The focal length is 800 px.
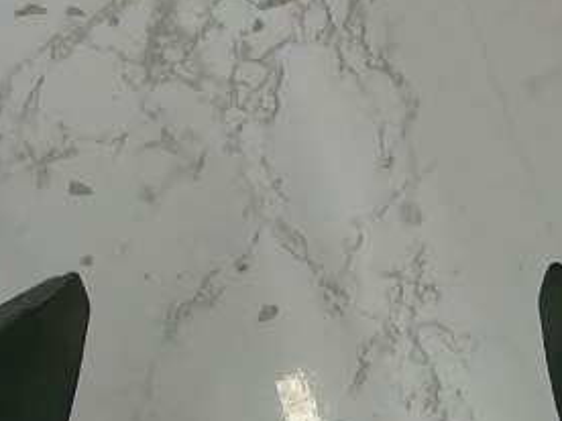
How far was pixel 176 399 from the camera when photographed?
0.359 meters

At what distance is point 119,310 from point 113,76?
0.371 ft

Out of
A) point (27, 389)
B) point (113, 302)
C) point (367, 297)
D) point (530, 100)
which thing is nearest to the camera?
point (27, 389)

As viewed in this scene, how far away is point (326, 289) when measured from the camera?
39.1 cm

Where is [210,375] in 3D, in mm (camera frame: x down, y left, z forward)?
(75, 32, 366)

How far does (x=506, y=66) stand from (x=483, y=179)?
0.074 meters

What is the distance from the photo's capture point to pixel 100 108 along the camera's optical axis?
383mm

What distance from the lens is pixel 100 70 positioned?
0.387 metres

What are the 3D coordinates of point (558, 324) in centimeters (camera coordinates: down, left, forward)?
(2.0, -4.9, 13.9)

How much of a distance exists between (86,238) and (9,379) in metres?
0.256

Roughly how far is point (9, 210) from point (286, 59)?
0.515 feet

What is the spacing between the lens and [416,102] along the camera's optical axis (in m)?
0.432

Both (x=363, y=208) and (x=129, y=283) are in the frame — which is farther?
(x=363, y=208)

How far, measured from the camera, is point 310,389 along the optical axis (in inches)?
14.82

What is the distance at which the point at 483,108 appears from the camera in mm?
443

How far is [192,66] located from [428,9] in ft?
0.473

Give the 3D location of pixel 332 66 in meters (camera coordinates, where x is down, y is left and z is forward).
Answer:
(-0.077, -0.028, 0.423)

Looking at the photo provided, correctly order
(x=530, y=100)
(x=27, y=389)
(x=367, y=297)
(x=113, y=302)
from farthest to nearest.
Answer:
(x=530, y=100) > (x=367, y=297) > (x=113, y=302) > (x=27, y=389)

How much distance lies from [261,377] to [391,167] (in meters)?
0.129

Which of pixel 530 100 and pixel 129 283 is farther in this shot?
pixel 530 100

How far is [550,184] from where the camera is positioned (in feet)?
1.453

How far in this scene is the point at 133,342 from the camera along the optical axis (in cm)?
36.0
